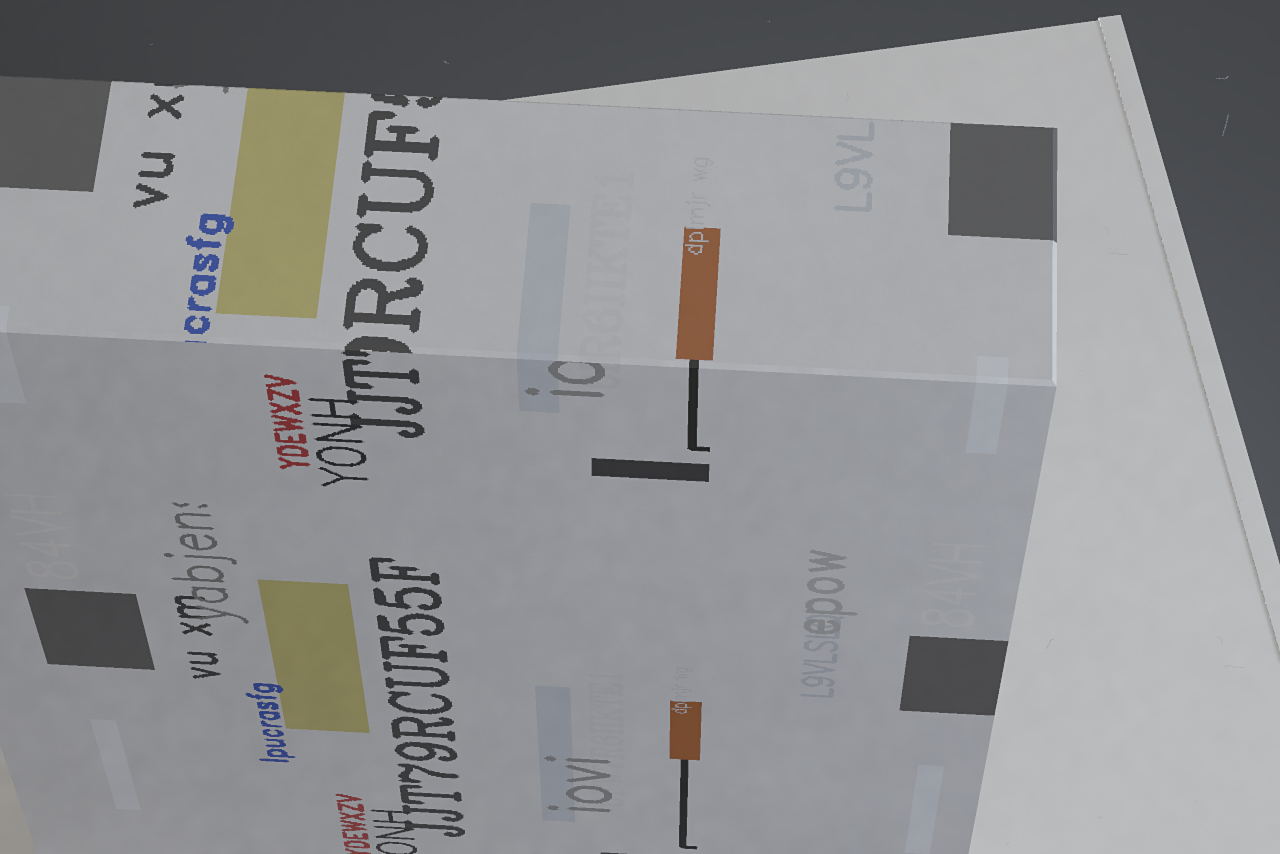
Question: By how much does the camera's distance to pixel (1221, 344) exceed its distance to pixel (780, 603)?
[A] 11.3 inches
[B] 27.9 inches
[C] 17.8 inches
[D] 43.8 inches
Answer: [B] 27.9 inches

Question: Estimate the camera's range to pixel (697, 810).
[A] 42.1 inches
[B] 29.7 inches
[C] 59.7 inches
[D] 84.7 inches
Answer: [B] 29.7 inches

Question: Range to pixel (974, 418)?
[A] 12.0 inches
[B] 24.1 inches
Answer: [B] 24.1 inches

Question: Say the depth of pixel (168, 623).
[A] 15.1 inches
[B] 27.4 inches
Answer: [B] 27.4 inches

